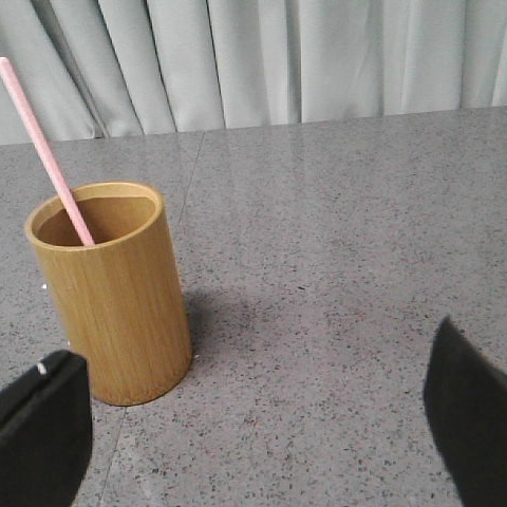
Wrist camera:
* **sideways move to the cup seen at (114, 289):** left 3.1 inches
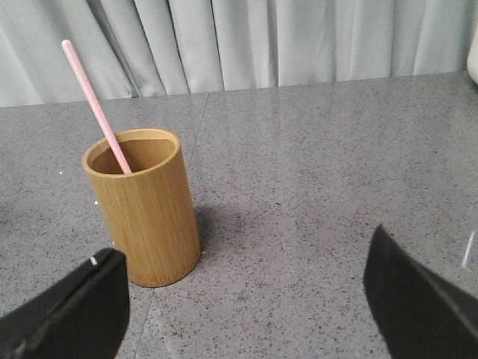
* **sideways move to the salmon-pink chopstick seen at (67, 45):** left 5.8 inches
